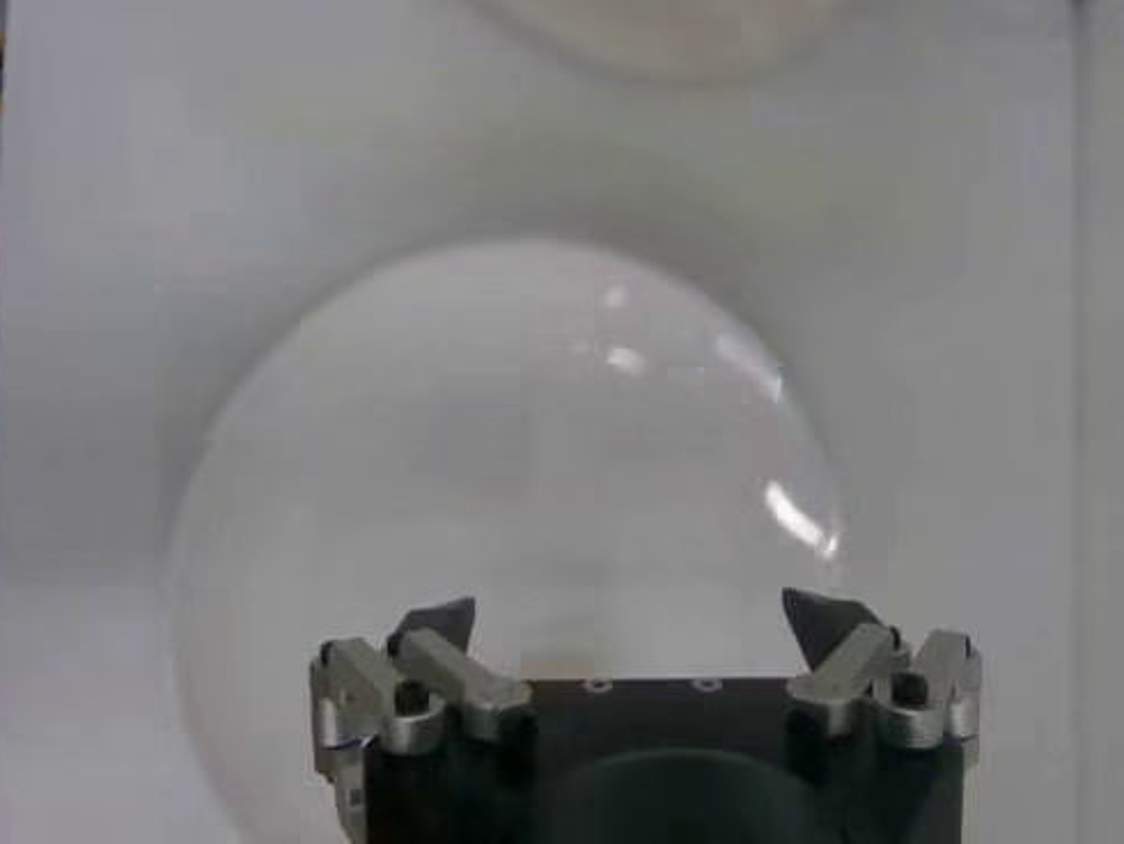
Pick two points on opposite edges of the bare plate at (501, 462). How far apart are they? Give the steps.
Real span ≈ 29.9 cm
Edge pixels: (174, 619), (791, 398)
Apparent span = √((791 - 174)² + (619 - 398)²) = 655 px
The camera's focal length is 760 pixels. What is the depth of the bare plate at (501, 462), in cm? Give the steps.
Distance from the camera = focal length · real span / apparent span = 760 · 29.9 / 655 = 34.7 cm
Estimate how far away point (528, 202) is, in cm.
37.1
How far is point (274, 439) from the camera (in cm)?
31.6
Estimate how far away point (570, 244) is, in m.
0.377
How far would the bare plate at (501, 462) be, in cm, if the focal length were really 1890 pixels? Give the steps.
Distance from the camera = focal length · real span / apparent span = 1890 · 29.9 / 655 = 86.3 cm
